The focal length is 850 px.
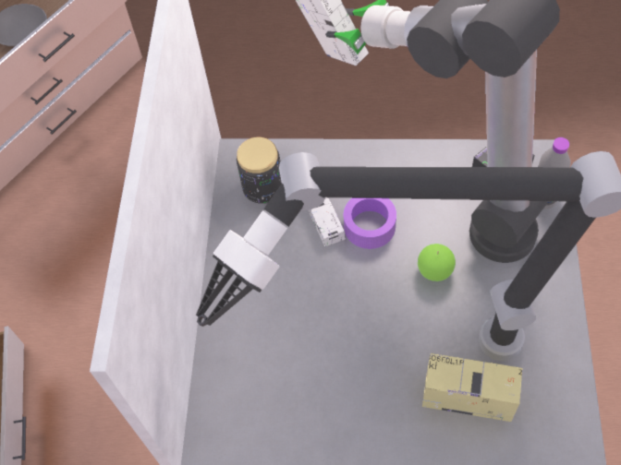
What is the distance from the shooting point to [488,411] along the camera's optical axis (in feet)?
4.98

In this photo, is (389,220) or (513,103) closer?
(513,103)

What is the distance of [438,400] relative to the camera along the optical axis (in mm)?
1524

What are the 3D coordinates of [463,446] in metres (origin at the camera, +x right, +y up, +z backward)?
(0.275, -0.385, -1.526)

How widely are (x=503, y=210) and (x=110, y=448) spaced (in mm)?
1499

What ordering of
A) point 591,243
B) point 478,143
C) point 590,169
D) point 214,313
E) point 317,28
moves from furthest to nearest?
point 591,243 > point 478,143 > point 317,28 > point 214,313 > point 590,169

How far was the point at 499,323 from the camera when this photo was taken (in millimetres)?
1517

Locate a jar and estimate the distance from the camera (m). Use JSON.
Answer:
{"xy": [259, 169], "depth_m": 1.706}

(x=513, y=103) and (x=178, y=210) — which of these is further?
(x=178, y=210)

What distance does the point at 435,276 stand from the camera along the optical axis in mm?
1655

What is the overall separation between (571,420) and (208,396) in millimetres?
670

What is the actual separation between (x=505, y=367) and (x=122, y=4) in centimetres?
185.3

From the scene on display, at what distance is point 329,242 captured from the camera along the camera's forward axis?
174.3cm

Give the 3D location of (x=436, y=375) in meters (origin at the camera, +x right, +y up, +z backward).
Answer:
(0.222, -0.251, -1.493)

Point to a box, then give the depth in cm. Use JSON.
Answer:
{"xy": [472, 387], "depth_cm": 147.7}

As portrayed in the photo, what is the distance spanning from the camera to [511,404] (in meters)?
1.47

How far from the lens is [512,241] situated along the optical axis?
1.63 metres

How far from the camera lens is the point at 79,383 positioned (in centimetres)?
264.2

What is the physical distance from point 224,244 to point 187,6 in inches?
19.43
